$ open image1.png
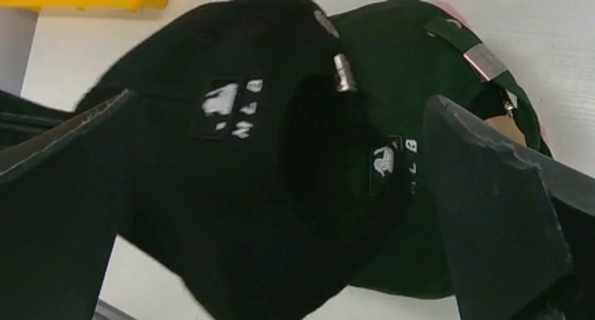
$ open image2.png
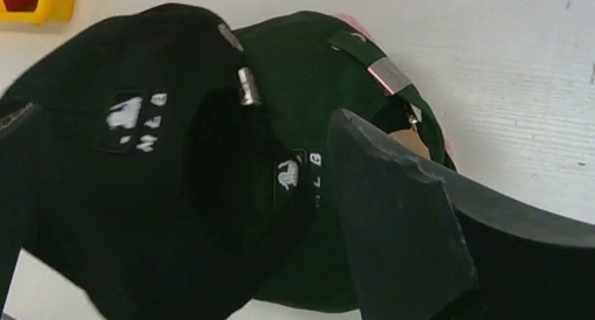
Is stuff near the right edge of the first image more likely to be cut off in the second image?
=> No.
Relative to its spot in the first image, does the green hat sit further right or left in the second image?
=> Left.
